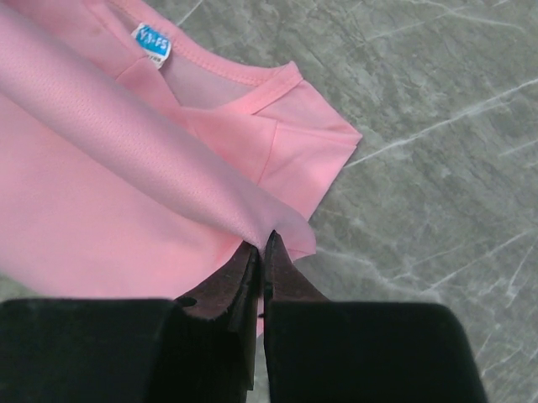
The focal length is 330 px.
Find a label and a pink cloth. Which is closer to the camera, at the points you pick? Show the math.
Label: at (154, 42), depth ≈ 21.1 cm
Pink cloth: at (140, 170), depth ≈ 12.9 cm
Depths: 12.9 < 21.1
Closer: pink cloth
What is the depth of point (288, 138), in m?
0.227
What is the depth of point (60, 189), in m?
0.181
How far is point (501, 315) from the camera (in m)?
0.274
